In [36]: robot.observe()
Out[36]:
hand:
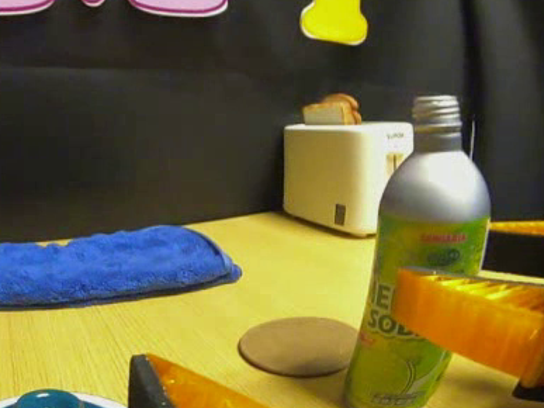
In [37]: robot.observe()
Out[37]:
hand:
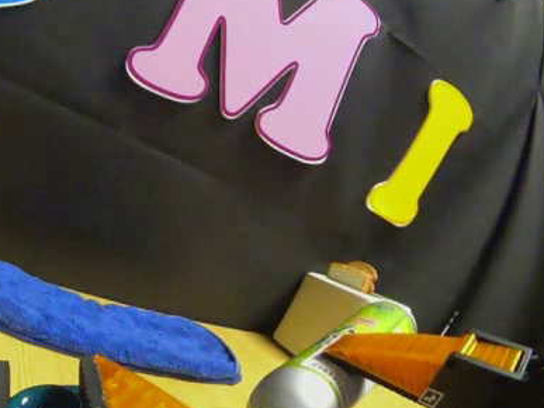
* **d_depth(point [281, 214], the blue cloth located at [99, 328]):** 275 mm.
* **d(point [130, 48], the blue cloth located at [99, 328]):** 378 mm.
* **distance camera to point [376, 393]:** 659 mm.
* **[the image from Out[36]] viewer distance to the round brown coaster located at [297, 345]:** 316 mm.
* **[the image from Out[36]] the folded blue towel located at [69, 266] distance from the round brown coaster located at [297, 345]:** 223 mm.
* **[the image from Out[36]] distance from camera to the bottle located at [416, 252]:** 210 mm.
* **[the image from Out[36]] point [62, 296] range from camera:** 339 mm.
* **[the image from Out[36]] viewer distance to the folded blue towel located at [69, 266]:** 381 mm.
